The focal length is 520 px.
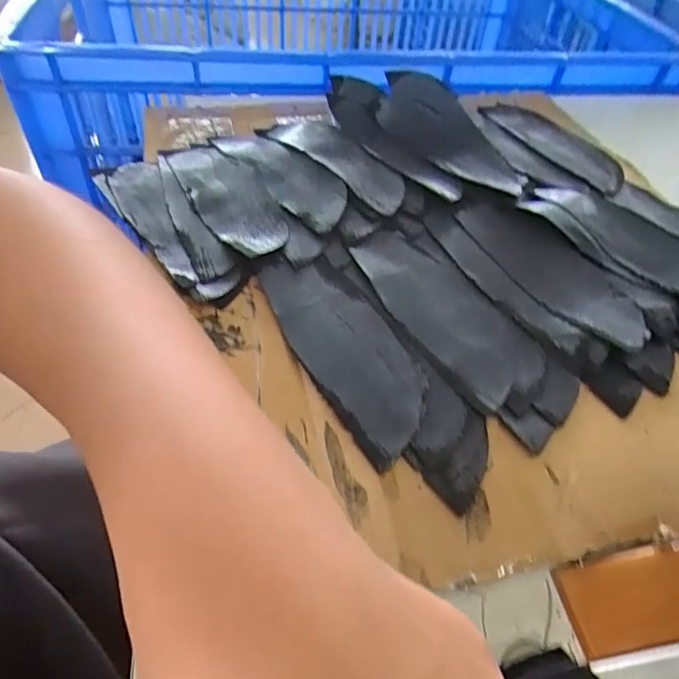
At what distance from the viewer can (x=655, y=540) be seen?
0.200 m

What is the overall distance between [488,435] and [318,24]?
924 millimetres

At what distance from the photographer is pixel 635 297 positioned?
0.284 m

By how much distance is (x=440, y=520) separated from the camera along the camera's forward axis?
0.659 ft

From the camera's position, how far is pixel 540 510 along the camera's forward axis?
0.684ft

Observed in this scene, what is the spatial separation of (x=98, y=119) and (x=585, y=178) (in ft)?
1.325

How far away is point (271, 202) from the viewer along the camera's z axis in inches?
12.97

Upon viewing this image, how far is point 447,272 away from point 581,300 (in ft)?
0.239

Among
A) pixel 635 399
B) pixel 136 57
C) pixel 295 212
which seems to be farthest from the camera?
pixel 136 57

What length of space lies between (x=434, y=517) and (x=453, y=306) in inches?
4.60

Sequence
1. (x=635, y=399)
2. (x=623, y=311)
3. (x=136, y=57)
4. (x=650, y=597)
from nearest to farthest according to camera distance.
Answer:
(x=650, y=597) < (x=635, y=399) < (x=623, y=311) < (x=136, y=57)

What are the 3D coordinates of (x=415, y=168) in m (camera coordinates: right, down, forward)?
(0.052, -0.117, 0.357)

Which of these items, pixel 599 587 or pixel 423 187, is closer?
pixel 599 587

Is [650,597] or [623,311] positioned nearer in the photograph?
[650,597]

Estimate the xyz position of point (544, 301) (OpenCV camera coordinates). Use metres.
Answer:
(0.112, -0.021, 0.287)

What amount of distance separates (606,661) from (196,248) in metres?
0.260

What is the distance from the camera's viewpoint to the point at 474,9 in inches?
34.16

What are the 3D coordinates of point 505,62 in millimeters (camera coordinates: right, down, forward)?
(155, -259, 491)

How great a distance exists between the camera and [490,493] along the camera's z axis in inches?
8.28

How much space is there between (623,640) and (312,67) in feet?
1.458

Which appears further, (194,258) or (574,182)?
(574,182)

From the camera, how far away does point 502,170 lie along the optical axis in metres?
0.367

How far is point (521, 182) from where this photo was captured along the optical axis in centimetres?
36.6
